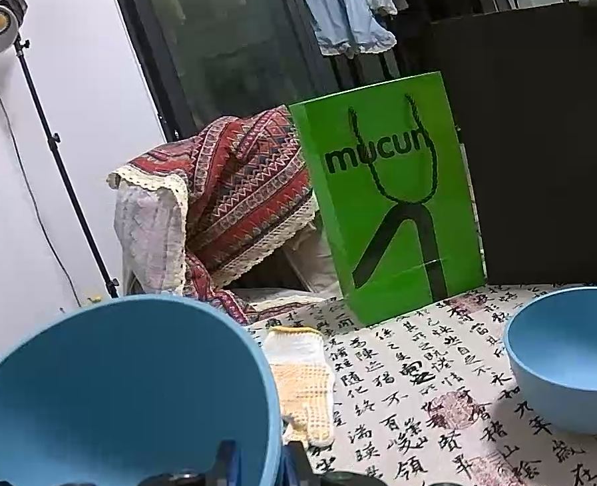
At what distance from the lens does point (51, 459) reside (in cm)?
17.1

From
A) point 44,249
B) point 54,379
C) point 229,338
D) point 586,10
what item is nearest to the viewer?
point 229,338

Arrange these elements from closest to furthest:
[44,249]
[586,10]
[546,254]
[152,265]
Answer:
[586,10] → [546,254] → [152,265] → [44,249]

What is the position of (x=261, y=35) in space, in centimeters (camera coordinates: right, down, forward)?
(-13.7, -86.2, 192.1)

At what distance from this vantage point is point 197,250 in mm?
1107

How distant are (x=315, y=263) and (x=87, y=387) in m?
1.070

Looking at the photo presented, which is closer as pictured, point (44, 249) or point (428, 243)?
point (428, 243)

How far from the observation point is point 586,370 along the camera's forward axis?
370 millimetres

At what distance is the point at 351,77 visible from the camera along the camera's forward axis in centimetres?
265.4

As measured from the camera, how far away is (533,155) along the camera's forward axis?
1.684ft

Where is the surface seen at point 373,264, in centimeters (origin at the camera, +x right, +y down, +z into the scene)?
(8.7, 2.3, 57.2)

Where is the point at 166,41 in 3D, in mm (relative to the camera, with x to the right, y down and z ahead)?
(-505, -826, 1830)

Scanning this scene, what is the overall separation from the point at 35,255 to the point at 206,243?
38.21 inches

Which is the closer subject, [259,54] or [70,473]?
[70,473]

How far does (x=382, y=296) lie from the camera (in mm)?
582

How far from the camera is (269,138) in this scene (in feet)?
3.679

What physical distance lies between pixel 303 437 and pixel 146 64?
1.761m

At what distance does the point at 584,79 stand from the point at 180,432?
1.697 ft

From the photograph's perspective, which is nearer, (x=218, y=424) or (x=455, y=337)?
(x=218, y=424)

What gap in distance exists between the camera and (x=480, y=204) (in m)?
0.568

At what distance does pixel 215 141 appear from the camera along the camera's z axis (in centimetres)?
107.0

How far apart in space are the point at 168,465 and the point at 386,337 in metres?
0.396

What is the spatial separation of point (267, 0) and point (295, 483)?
6.829ft
